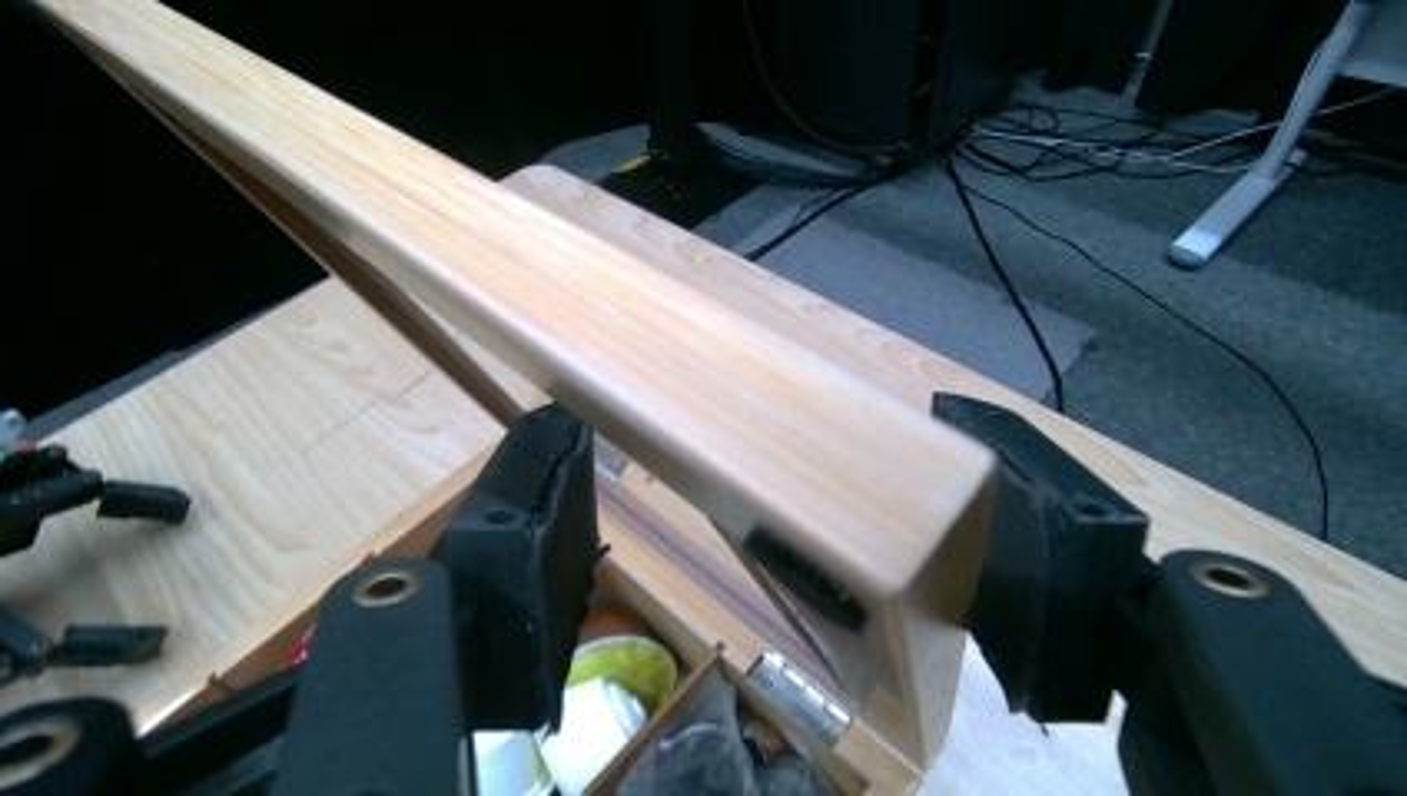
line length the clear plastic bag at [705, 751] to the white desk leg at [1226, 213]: 176.1 cm
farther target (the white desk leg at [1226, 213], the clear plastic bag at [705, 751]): the white desk leg
